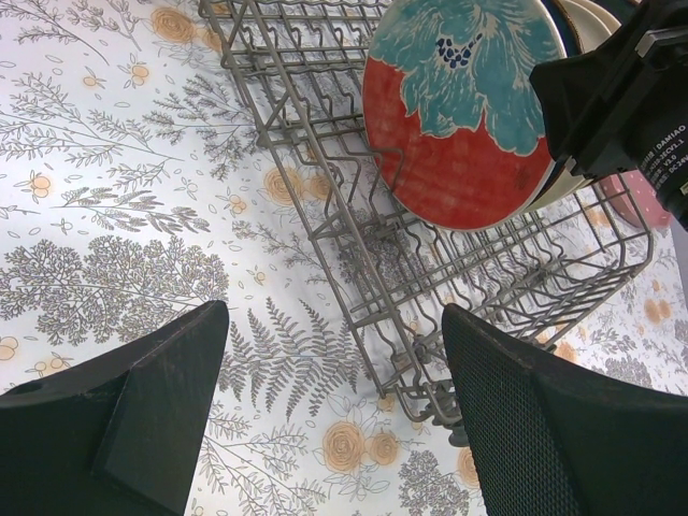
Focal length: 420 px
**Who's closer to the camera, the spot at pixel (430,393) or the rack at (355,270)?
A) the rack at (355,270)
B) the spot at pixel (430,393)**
B)

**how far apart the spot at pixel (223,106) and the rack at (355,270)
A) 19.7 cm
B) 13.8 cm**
A)

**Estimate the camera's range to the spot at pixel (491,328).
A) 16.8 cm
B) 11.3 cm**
B)

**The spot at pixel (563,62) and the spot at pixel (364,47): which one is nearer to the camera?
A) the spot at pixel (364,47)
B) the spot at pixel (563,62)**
B)

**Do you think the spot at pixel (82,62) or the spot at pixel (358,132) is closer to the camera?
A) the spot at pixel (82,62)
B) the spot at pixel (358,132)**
A)

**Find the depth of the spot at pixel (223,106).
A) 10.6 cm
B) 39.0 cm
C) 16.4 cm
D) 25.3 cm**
B)

